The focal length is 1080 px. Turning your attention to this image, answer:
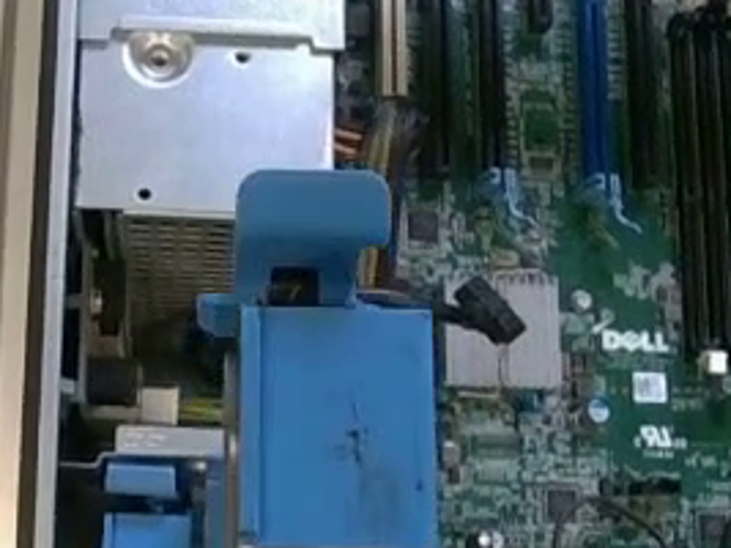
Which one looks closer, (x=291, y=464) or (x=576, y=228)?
(x=291, y=464)

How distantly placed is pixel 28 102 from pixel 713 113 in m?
0.277

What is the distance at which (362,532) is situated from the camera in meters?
0.127

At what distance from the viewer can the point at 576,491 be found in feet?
1.368

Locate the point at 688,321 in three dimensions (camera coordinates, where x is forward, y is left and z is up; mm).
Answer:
(442, -124, -20)

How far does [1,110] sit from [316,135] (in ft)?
0.701

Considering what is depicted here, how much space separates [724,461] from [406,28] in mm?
210

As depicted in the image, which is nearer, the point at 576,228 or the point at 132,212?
the point at 132,212

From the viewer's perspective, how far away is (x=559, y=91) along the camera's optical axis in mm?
463

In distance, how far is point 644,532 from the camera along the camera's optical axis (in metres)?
0.418

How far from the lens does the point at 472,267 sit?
0.434m

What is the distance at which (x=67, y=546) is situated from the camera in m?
0.252

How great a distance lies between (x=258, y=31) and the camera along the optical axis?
27.9 centimetres

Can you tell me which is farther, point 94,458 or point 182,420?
point 182,420

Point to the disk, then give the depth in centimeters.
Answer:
(329, 428), 13.2 centimeters

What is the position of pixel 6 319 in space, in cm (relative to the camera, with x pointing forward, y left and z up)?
(41.1, 14.0, -1.7)

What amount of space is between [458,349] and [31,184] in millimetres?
181

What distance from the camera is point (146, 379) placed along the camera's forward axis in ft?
1.206
